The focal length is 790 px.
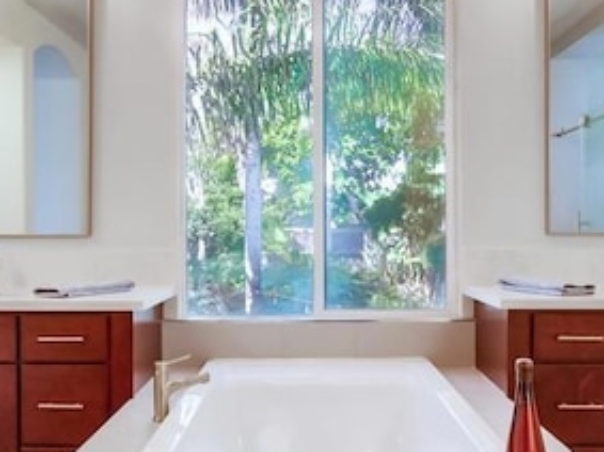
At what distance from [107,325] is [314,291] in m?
0.92

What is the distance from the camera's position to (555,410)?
2494 millimetres

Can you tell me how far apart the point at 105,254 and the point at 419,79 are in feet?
4.68

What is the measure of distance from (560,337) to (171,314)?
1.46m

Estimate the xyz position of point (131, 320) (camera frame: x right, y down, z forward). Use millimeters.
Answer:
(-553, 309, 2554)

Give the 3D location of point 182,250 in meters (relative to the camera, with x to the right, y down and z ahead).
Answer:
(-0.47, 0.10, 3.13)

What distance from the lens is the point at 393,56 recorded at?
126 inches

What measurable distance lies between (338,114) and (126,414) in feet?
5.01

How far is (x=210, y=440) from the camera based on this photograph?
7.17 ft

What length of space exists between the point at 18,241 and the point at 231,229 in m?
0.84

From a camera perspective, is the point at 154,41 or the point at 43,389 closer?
the point at 43,389

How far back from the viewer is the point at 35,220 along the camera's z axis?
3118mm

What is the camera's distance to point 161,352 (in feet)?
10.1

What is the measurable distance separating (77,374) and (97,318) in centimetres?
19

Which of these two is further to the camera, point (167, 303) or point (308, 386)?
point (167, 303)

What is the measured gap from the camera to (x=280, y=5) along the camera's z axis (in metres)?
3.19

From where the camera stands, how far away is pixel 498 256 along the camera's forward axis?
10.1ft

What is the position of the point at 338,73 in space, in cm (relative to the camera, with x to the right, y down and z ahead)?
(14, -61, 320)

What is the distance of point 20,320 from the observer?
8.36ft

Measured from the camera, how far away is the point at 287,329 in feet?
10.1

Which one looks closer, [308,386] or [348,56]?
[308,386]
